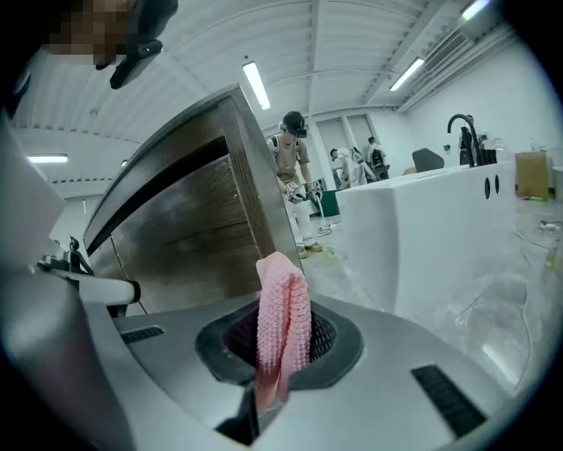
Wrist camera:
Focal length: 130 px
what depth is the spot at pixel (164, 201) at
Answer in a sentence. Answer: In camera coordinates, the spot at pixel (164, 201) has a depth of 0.147 m.
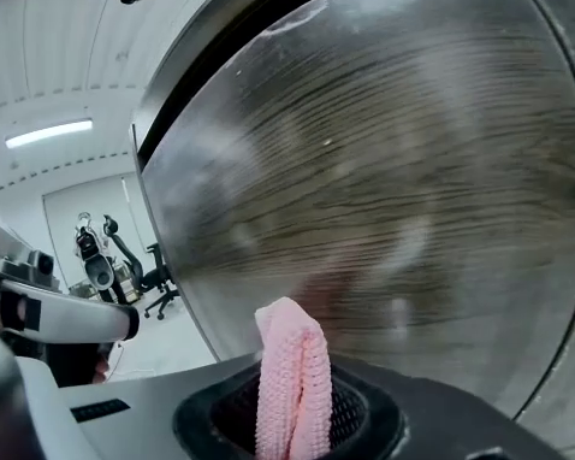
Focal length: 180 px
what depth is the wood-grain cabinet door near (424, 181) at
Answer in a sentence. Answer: In camera coordinates, the wood-grain cabinet door near (424, 181) has a depth of 0.067 m.
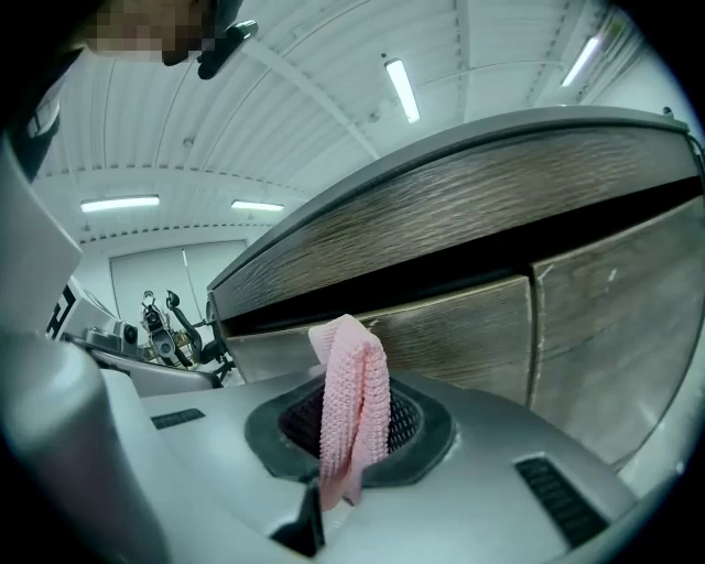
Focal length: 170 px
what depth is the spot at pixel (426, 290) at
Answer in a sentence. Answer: In camera coordinates, the spot at pixel (426, 290) has a depth of 0.103 m.
